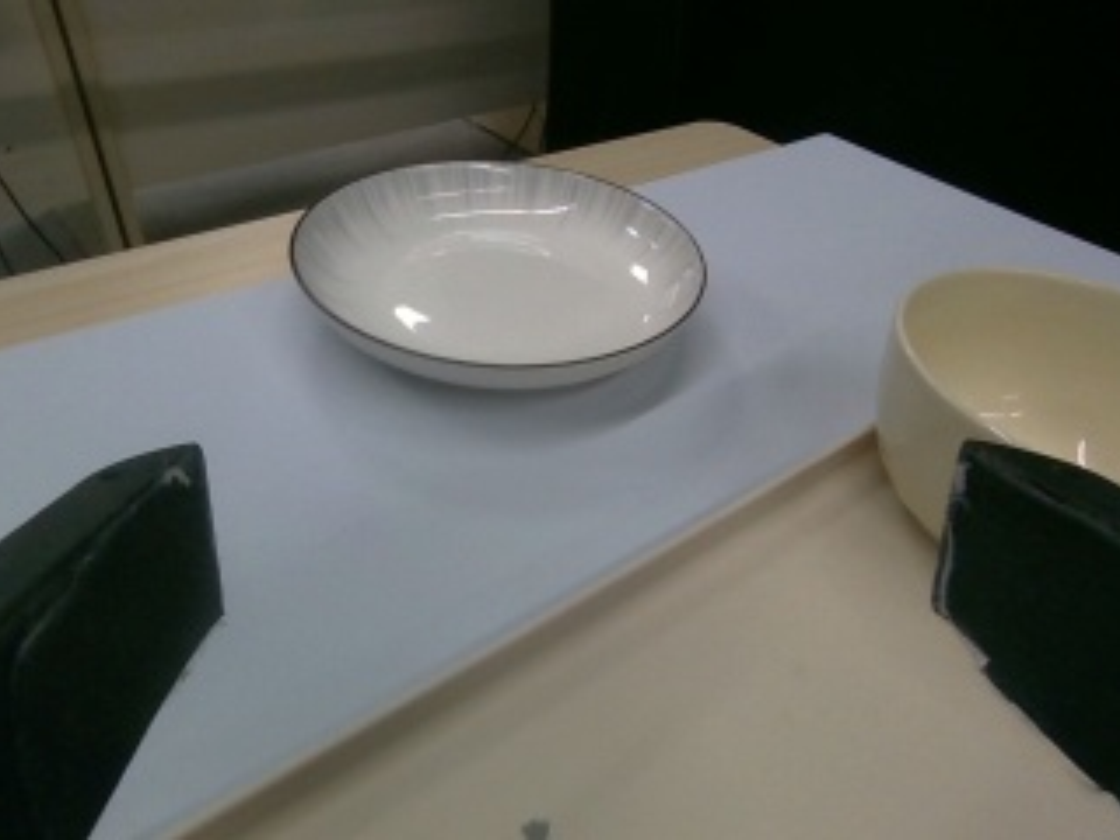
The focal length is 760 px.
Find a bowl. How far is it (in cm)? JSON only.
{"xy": [502, 274], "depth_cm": 36.5}
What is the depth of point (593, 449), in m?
0.285
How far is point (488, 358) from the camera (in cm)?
31.3
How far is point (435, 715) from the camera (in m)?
0.195
